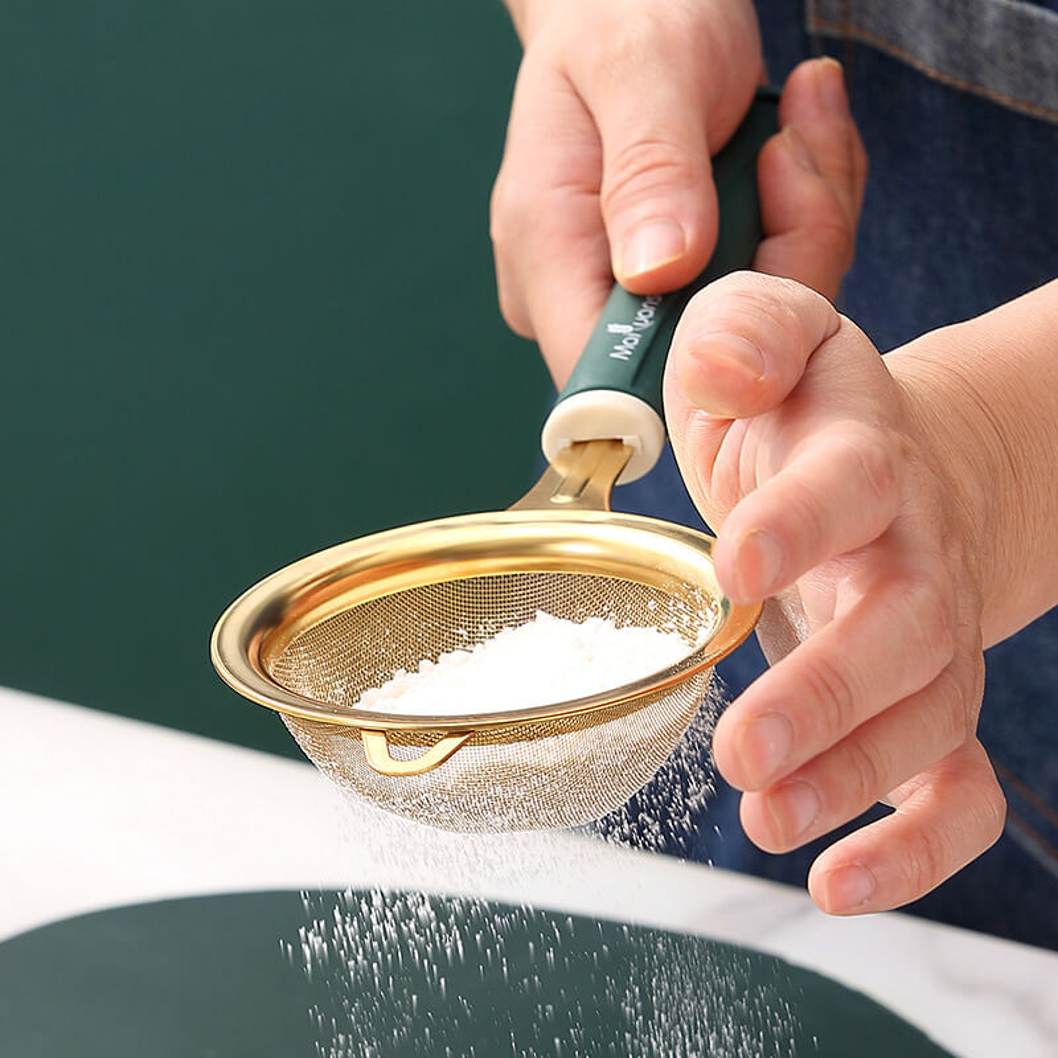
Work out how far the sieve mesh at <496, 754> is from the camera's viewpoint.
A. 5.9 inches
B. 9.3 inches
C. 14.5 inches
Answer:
C. 14.5 inches
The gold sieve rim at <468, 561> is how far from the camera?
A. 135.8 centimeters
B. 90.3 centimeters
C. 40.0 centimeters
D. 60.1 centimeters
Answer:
C. 40.0 centimeters
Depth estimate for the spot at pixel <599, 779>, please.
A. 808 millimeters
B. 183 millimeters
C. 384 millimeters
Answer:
C. 384 millimeters
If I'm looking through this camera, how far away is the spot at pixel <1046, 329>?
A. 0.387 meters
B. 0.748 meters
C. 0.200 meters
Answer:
A. 0.387 meters
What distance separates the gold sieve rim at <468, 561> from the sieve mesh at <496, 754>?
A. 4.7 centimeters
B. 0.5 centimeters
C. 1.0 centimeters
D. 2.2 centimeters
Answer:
A. 4.7 centimeters
